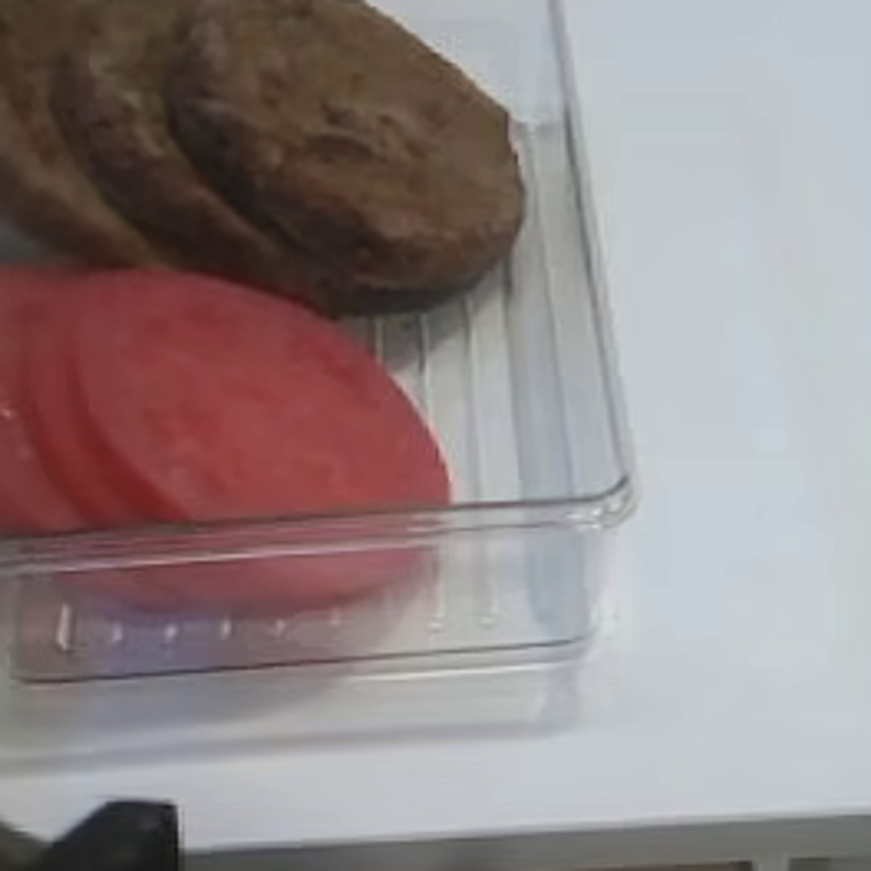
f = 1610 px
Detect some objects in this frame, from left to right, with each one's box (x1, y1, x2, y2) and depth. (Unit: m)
- red raw patty: [23, 287, 165, 528]; 0.299 m
- red raw patty: [69, 271, 449, 607]; 0.319 m

